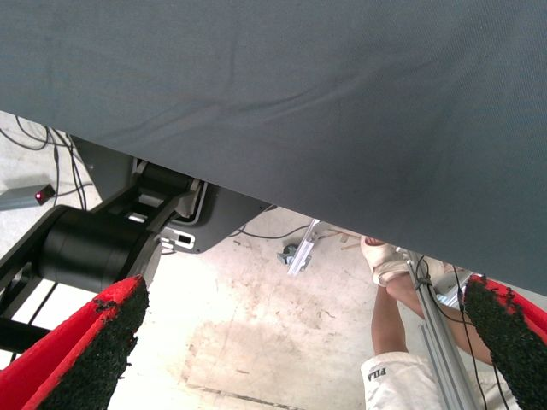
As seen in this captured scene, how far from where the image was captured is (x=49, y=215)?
518mm

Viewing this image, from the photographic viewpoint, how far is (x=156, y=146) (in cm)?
25.1

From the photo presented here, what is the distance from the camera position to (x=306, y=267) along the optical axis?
153.3cm

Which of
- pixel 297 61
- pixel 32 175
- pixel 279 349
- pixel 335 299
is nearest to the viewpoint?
pixel 297 61

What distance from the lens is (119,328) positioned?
7.9 centimetres

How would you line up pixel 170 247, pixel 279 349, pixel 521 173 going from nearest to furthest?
pixel 521 173
pixel 170 247
pixel 279 349

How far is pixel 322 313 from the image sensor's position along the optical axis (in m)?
1.686

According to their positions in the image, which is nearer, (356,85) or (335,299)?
(356,85)

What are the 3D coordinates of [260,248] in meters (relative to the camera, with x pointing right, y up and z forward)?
(-0.082, -0.217, 1.488)

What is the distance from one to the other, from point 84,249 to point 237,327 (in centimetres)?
138.5

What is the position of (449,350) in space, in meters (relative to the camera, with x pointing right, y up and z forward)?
(0.439, -0.386, 0.836)

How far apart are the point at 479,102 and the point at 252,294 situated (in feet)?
5.005

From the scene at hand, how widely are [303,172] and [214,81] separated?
94 millimetres

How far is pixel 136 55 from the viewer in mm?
218

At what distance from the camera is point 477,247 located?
281 millimetres

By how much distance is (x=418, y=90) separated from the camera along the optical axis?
221 millimetres

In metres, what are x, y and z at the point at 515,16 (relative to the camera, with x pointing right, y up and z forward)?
(0.143, 0.111, 0.195)

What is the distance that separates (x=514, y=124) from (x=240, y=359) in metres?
1.959

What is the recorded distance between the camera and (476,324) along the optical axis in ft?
0.299

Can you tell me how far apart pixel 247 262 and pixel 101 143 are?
1321 millimetres

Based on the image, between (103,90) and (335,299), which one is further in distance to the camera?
(335,299)

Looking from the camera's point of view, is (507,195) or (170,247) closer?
(507,195)

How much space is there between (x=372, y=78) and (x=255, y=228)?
4.074ft
